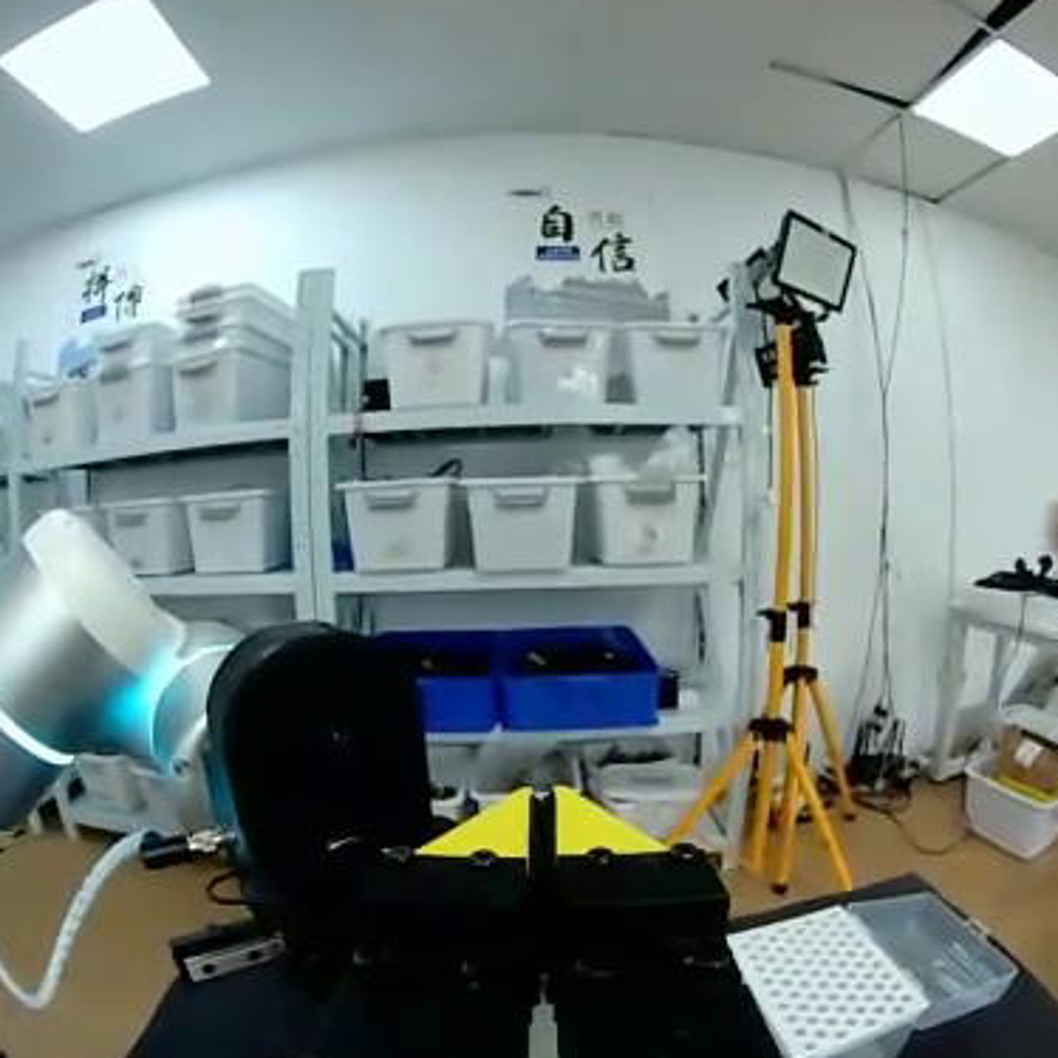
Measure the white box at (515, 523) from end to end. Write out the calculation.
True size ~ 24.8 cm
Edges: (471, 523), (572, 523)
Size in the image = 572 - 471 = 101 px
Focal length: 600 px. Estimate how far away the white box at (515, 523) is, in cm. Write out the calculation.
Depth = focal length * true size / size in the image = 600 * 24.8 / 101 = 147.3 cm
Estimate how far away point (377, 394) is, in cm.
170.5
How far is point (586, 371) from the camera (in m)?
1.517
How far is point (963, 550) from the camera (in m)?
2.197
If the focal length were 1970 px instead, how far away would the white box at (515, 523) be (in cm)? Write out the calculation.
Depth = focal length * true size / size in the image = 1970 * 24.8 / 101 = 483.7 cm
